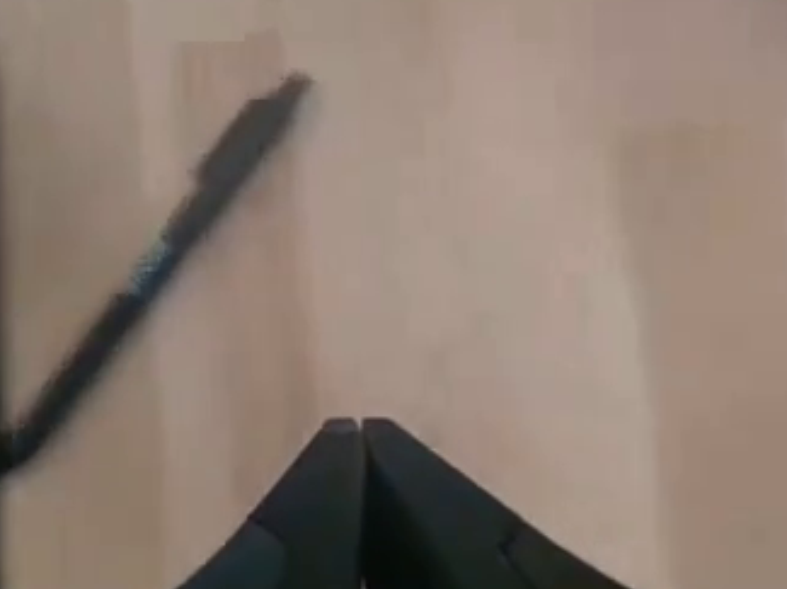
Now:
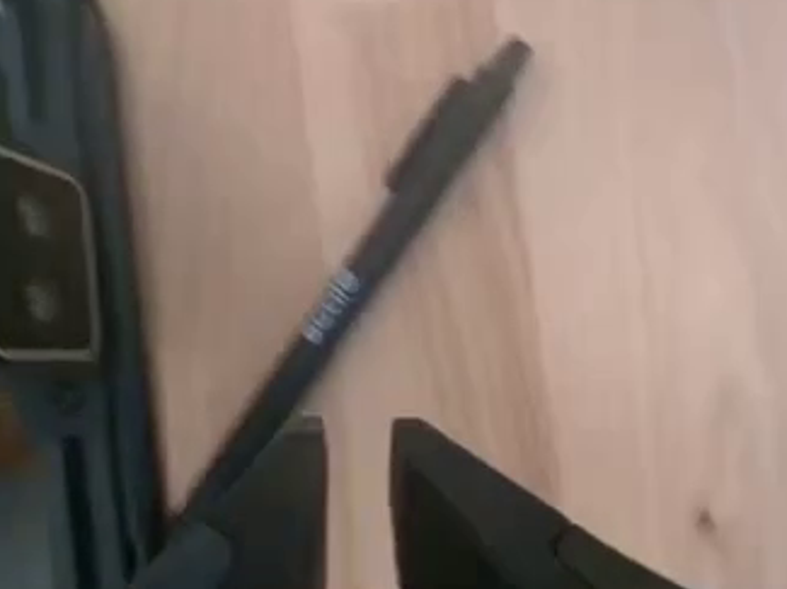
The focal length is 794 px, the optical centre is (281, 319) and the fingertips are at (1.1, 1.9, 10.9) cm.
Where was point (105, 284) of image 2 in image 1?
out of view
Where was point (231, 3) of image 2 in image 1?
[85, 30]
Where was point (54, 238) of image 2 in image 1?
out of view
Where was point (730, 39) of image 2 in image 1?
[450, 88]
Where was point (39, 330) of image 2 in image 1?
out of view
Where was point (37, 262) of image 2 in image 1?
out of view
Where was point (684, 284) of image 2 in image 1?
[409, 274]
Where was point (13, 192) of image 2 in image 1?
out of view
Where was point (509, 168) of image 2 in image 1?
[290, 170]
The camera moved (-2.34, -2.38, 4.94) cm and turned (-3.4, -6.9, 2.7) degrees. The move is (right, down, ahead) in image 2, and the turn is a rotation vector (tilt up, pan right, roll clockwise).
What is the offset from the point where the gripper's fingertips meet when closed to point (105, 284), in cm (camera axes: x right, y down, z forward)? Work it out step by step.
In image 1: out of view, so can't triangulate
Depth ≈ 19.2 cm
Right of the camera = (x − centre x) × depth ÷ focal length = (105 − 281) × 19.2 ÷ 794 = -4.3 cm
Down from the camera = (y − centre y) × depth ÷ focal length = (284 − 319) × 19.2 ÷ 794 = -0.8 cm
Offset = (right, down, depth) − fingertips = (-4.3, -0.8, 19.2) − (1.1, 1.9, 10.9) = (-5.4, -2.7, 8.3) cm
Between the fingers? no
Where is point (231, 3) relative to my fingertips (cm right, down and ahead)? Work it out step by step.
In image 1: (85, 30)
Lens distortion: small
With the camera's turn undone = (85, 30) rotated by (3.4, 6.9, -2.7) degrees = (166, -10)
Disparity in x = 166 − 231 = -65 px
Pixels from centre = 166 − 281 = -115 px
Depth = (focal length × move right − pixels from centre × move ahead) ÷ disparity = (794 × (-2.34) − (-115) × 4.94) ÷ (-65) = (-1857.96 − (-568.1)) ÷ (-65) = -1289.86 ÷ (-65) = 19.8 cm
Right of the camera = (x − centre x) × depth ÷ focal length = (231 − 281) × 19.8 ÷ 794 = -1.2 cm
Down from the camera = (y − centre y) × depth ÷ focal length = (3 − 319) × 19.8 ÷ 794 = -7.9 cm
Offset = (right, down, depth) − fingertips = (-1.2, -7.9, 19.8) − (1.1, 1.9, 10.9) = (-2.3, -9.8, 8.9) cm
Between the fingers? no
